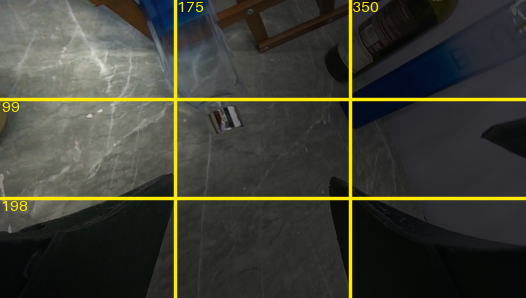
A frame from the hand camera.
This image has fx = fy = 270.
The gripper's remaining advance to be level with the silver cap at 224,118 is 9.5 centimetres.
